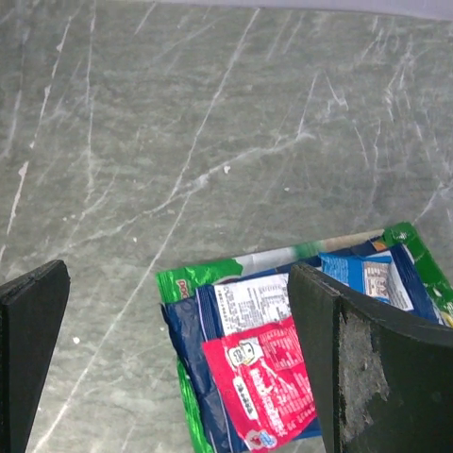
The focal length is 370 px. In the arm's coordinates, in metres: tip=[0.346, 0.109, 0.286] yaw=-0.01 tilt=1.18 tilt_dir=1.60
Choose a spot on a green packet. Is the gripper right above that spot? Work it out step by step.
Green packet: at (177, 283)
Where the gripper would land: (209, 304)
Error right in the picture ≈ -0.036 m
Error up in the picture ≈ 0.026 m
Picture right, in the arm's axes = (cos(yaw), sin(yaw)) = (cos(-0.01), sin(-0.01)) = (1.000, -0.010)
Picture up, in the arm's axes = (-sin(yaw), cos(yaw)) = (0.010, 1.000)
Move = error right × picture right + error up × picture up = -0.036 × (1.000, -0.010) + 0.026 × (0.010, 1.000) = (-0.036, 0.026) m
Goal = tip + move = (0.346, 0.109) + (-0.036, 0.026) = (0.310, 0.135) m
Length of the move = √((-0.036)² + 0.026²) = 0.044 m
Lined up (within 0.02 m)? 0.044 ≥ 0.02, so no
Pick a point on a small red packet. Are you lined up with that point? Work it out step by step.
Small red packet: at (257, 363)
Where the gripper would land: (209, 304)
Error right in the picture ≈ 0.038 m
Error up in the picture ≈ -0.048 m
Picture right, in the arm's axes = (cos(yaw), sin(yaw)) = (cos(-0.01), sin(-0.01)) = (1.000, -0.010)
Picture up, in the arm's axes = (-sin(yaw), cos(yaw)) = (0.010, 1.000)
Move = error right × picture right + error up × picture up = 0.038 × (1.000, -0.010) + (-0.048) × (0.010, 1.000) = (0.038, -0.048) m
Goal = tip + move = (0.346, 0.109) + (0.038, -0.048) = (0.384, 0.061) m
Length of the move = √(0.038² + (-0.048)²) = 0.061 m
Lined up (within 0.02 m)? 0.061 ≥ 0.02, so no
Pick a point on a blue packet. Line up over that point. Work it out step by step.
Blue packet: at (181, 315)
Where the gripper would land: (209, 304)
Error right in the picture ≈ -0.026 m
Error up in the picture ≈ -0.009 m
Picture right, in the arm's axes = (cos(yaw), sin(yaw)) = (cos(-0.01), sin(-0.01)) = (1.000, -0.010)
Picture up, in the arm's axes = (-sin(yaw), cos(yaw)) = (0.010, 1.000)
Move = error right × picture right + error up × picture up = -0.026 × (1.000, -0.010) + (-0.009) × (0.010, 1.000) = (-0.026, -0.009) m
Goal = tip + move = (0.346, 0.109) + (-0.026, -0.009) = (0.320, 0.100) m
Length of the move = √((-0.026)² + (-0.009)²) = 0.028 m
Already lined up (within 0.02 m)? 0.028 ≥ 0.02, so no
